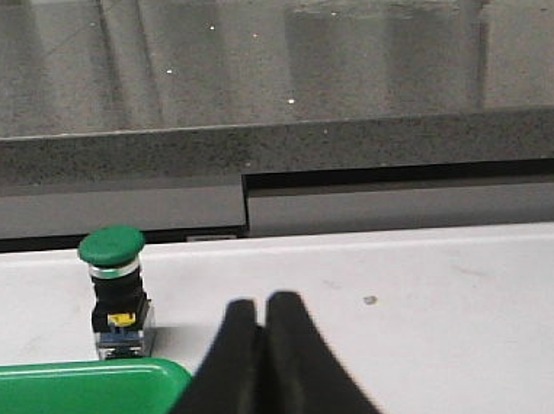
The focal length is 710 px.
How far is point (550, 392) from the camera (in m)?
0.39
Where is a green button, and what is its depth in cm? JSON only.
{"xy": [114, 244], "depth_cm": 41.4}
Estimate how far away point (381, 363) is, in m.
0.42
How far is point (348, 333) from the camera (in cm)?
44.5
